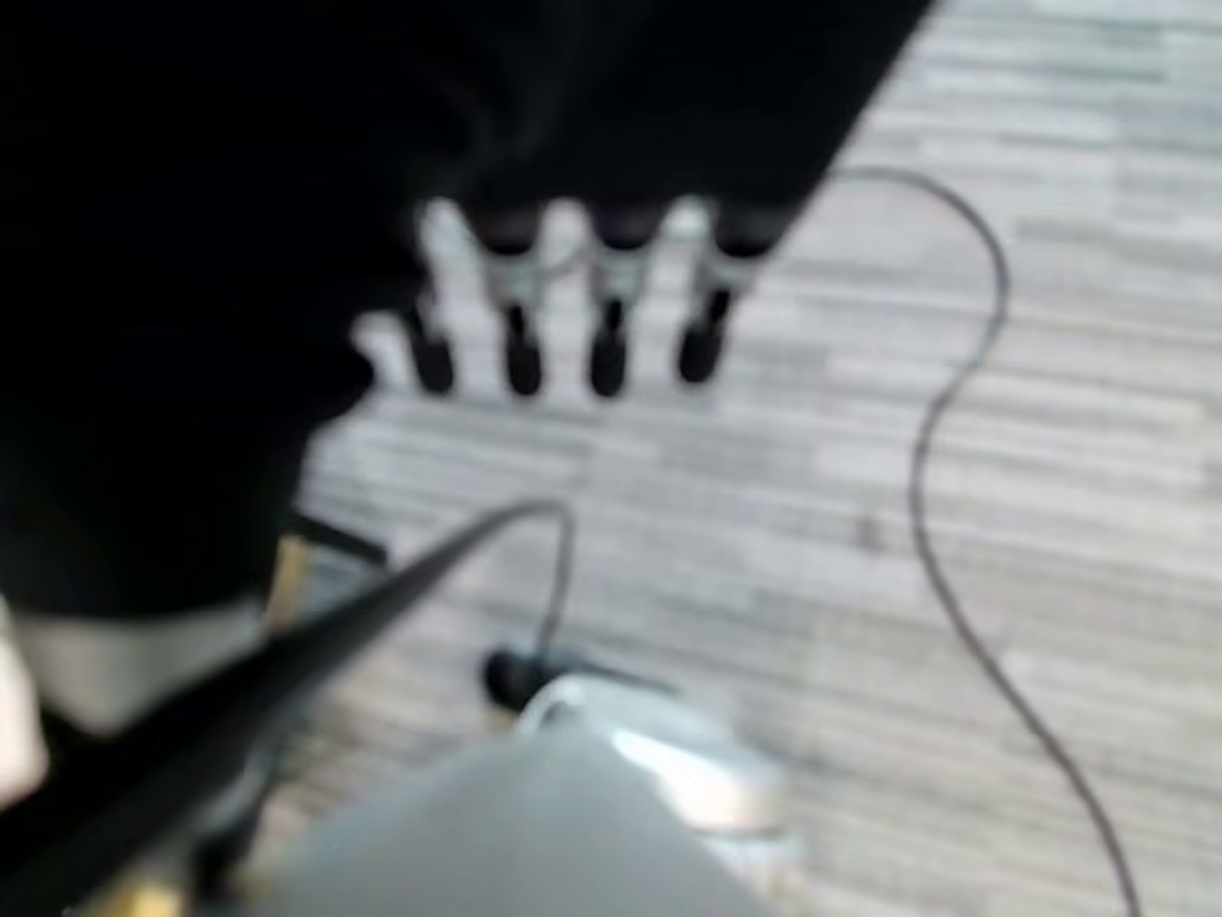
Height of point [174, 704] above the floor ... 0.60 metres.
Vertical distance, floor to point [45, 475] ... 0.57 metres.
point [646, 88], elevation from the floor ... 0.59 metres.
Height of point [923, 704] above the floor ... 0.00 metres.
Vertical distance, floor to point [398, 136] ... 0.60 metres.
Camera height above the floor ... 0.64 metres.
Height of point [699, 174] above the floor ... 0.57 metres.
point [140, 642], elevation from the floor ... 0.54 metres.
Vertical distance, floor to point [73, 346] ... 0.59 metres.
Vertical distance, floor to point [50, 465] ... 0.57 metres.
